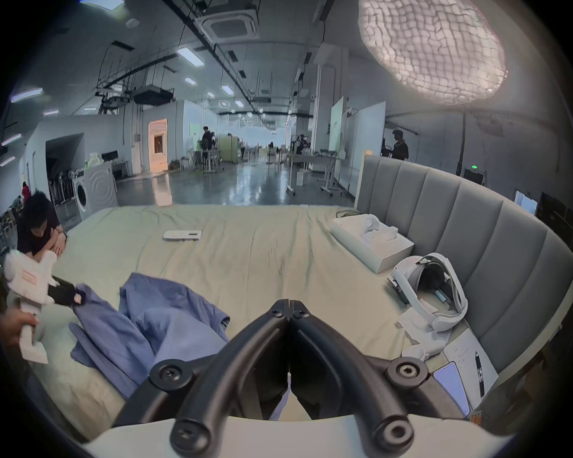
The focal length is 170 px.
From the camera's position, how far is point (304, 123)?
597.5 centimetres

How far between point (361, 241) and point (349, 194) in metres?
3.322

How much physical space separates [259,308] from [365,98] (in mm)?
7171

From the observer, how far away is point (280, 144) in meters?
6.280

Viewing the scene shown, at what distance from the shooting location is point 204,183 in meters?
3.763

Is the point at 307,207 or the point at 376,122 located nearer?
the point at 307,207

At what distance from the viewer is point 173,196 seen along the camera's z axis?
293.6 centimetres

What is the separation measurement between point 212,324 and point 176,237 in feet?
1.376

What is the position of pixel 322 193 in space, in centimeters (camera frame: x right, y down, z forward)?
(71.9, -71.1, 338.1)

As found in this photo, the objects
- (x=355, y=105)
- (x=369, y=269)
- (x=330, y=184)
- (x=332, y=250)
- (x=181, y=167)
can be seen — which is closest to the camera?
(x=369, y=269)

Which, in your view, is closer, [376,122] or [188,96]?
[376,122]

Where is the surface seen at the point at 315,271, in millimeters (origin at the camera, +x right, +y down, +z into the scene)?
(86, 125, 492)

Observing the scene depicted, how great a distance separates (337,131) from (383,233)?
3.866 meters

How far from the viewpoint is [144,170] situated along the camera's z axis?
17.514 feet

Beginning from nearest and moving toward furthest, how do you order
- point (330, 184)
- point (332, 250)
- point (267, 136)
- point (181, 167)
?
point (332, 250), point (330, 184), point (181, 167), point (267, 136)

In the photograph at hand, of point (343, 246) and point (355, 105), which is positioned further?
point (355, 105)

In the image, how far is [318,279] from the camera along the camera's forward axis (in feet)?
1.513

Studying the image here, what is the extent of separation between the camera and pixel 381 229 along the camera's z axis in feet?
1.943

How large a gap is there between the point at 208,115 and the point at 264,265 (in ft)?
25.105

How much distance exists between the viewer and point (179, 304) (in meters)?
0.331

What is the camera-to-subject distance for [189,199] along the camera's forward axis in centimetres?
275.4

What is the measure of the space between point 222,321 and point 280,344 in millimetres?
309

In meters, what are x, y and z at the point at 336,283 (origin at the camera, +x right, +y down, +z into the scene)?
(0.140, 0.150, 0.449)
